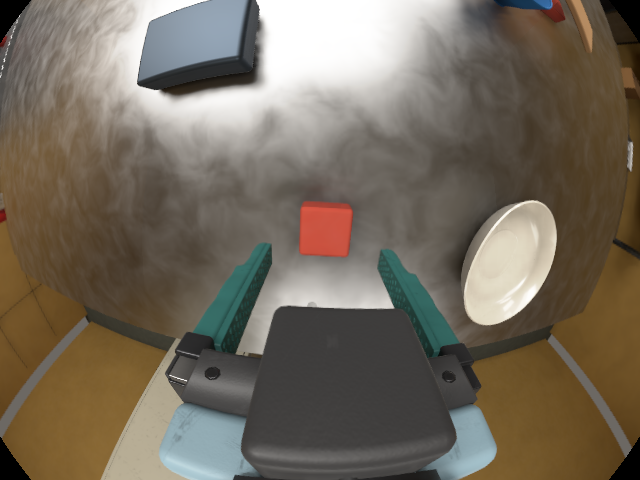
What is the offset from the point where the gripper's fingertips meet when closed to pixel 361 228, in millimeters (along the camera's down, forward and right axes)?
(-25, 76, 41)

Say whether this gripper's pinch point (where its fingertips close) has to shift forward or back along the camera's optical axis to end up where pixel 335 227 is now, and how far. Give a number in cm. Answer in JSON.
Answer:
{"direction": "forward", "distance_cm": 4.4}

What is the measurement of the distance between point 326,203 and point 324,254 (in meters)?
0.05

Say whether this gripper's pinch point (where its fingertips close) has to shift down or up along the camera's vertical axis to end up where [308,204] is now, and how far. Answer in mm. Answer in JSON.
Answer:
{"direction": "up", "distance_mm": 46}

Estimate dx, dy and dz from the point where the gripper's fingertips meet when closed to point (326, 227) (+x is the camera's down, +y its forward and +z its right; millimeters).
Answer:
(-24, 44, 2)

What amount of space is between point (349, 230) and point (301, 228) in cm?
4.6

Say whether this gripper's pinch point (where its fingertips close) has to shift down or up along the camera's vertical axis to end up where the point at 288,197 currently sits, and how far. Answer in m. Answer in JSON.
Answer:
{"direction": "up", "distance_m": 0.057}

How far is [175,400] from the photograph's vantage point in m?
0.37

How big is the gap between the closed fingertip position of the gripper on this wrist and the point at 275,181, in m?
0.11

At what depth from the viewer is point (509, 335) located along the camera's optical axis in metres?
0.33

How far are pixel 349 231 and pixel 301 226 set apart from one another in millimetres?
46

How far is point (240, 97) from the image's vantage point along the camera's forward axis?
19.2 centimetres

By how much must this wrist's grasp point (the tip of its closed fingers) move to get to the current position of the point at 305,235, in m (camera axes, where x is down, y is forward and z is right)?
(-0.017, 0.048, -0.018)

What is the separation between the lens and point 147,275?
10.76 inches

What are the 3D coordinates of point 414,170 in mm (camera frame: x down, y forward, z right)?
(-74, 219, 101)

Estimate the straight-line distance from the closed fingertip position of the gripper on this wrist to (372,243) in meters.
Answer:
0.10

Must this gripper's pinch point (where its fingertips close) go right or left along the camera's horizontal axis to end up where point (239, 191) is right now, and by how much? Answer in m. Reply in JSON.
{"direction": "left", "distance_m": 0.091}

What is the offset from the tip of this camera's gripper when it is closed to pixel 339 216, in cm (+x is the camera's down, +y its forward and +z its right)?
(-3.4, 4.0, 1.4)

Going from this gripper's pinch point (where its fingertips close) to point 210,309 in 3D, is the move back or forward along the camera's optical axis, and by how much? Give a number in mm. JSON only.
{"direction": "back", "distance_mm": 79}

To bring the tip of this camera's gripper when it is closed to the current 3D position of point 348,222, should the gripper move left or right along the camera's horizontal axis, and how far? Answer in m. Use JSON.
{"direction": "right", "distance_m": 0.022}
